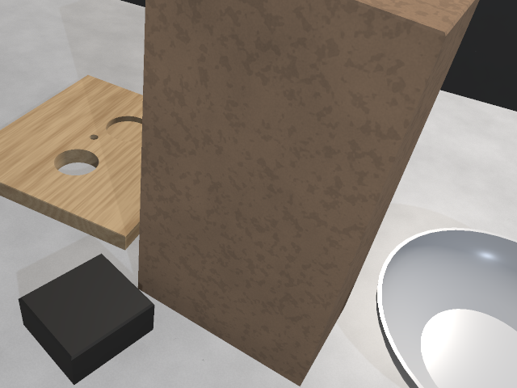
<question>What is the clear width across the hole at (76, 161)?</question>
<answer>30mm</answer>
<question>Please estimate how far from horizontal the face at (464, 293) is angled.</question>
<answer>32 deg</answer>
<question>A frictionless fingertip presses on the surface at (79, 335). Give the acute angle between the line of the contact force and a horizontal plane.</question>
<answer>90 deg</answer>
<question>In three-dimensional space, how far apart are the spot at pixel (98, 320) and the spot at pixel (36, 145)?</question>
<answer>168mm</answer>
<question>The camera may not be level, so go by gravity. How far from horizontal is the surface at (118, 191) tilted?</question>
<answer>0 deg</answer>
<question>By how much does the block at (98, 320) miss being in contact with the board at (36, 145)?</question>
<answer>26mm</answer>
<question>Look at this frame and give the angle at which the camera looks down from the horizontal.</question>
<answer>40 deg</answer>
